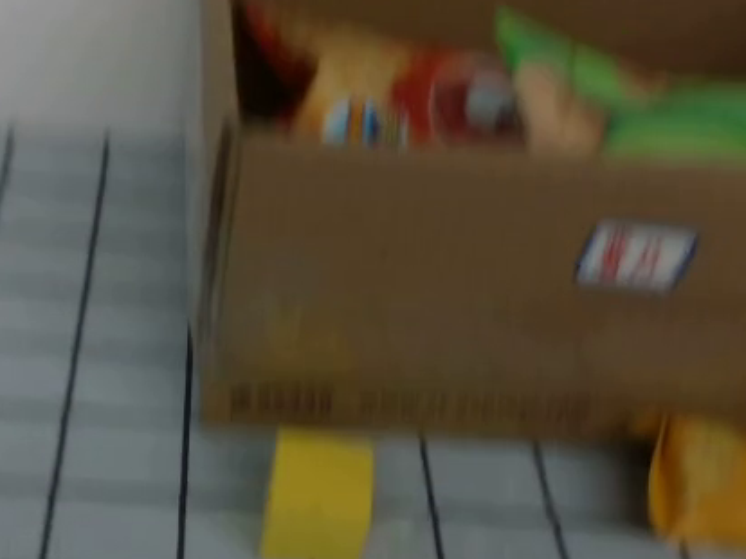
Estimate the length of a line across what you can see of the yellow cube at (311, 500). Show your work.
True span ≈ 3.6 cm
Endpoints: (269, 495), (371, 508)
Span in the image = √((371 − 269)² + (508 − 495)²) = 103 px
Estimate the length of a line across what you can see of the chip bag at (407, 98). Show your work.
True span ≈ 11.3 cm
Endpoints: (276, 69), (517, 122)
Span in the image = √((517 − 276)² + (122 − 69)²) = 247 px
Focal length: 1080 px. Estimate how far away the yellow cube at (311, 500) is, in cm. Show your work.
Distance = focal length × true span / span in the image = 1080 × 3.6 / 103 = 37.7 cm
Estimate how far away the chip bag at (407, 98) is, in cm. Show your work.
Distance = focal length × true span / span in the image = 1080 × 11.3 / 247 = 49.4 cm
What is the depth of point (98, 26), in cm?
53.9
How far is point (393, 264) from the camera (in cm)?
36.8
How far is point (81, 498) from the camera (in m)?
0.41
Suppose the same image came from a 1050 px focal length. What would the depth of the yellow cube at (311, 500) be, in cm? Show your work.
Distance = focal length × true span / span in the image = 1050 × 3.6 / 103 = 36.7 cm
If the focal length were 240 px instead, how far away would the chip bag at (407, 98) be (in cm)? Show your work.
Distance = focal length × true span / span in the image = 240 × 11.3 / 247 = 11.0 cm
